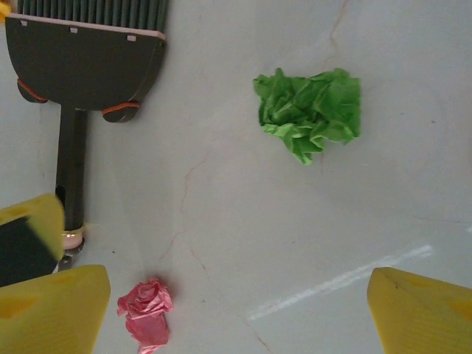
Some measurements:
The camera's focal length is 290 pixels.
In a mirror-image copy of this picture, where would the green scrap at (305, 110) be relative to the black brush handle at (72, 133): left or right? Left.
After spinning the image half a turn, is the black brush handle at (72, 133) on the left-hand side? No.
